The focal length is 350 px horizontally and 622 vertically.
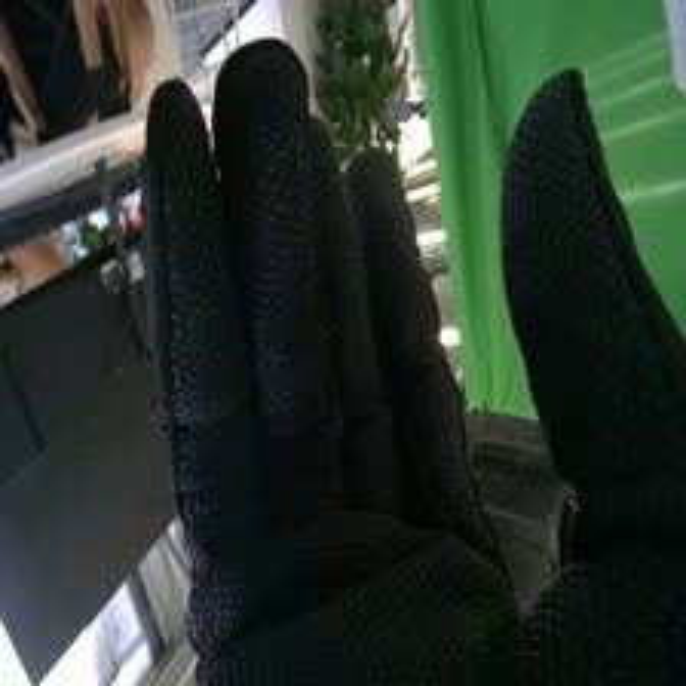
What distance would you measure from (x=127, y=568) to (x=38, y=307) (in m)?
0.293

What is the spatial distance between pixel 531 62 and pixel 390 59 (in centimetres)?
135.0

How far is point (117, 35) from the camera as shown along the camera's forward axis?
0.802m

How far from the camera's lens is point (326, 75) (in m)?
2.223

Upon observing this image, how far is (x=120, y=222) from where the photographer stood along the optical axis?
0.614m

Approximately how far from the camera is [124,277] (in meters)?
0.621

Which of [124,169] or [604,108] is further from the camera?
[604,108]

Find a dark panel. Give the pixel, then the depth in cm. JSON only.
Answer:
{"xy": [68, 430], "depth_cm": 56.9}

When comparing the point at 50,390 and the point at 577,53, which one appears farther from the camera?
the point at 577,53

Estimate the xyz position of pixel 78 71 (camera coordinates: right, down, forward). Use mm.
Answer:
(-561, -316, 717)

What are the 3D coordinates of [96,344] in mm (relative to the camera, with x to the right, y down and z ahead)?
(-437, 4, 600)

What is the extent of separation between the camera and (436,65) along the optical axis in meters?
1.149

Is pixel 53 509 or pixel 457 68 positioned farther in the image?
pixel 457 68

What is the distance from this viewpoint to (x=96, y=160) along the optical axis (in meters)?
0.535

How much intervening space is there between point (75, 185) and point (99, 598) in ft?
1.311

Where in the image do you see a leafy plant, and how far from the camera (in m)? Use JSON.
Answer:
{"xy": [359, 68], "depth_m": 2.133}

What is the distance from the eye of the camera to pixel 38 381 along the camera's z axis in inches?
21.22

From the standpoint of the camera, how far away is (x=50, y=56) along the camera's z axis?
0.687m

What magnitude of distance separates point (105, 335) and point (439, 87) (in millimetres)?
1043
